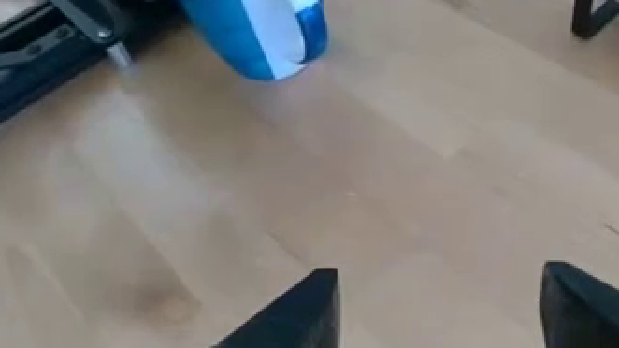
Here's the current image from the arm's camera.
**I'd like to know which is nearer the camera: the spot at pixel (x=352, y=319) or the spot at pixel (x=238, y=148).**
spot at pixel (x=352, y=319)

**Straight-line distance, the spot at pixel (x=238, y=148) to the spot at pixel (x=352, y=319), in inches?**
5.2

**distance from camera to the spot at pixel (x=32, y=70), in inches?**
16.4

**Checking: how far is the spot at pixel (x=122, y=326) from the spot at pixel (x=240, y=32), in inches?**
6.3

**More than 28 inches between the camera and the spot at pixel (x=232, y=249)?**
No.

